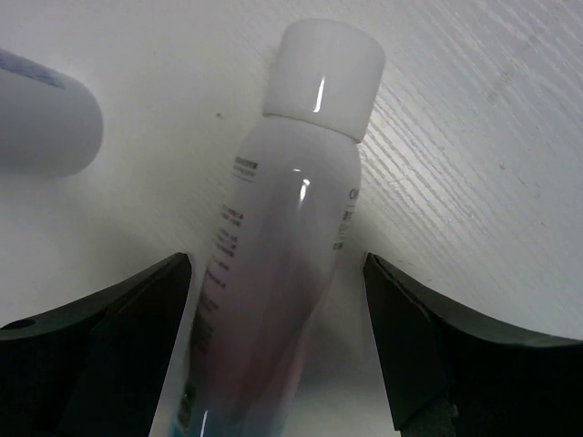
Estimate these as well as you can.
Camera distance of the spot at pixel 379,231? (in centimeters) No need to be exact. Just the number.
15
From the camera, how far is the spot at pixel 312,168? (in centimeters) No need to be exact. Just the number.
11
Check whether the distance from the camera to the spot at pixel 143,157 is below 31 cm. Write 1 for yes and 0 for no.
1
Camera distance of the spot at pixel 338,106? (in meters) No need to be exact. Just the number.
0.14
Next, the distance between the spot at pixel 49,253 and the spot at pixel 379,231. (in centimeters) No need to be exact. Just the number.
15
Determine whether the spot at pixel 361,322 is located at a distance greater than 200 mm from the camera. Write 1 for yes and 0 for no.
0
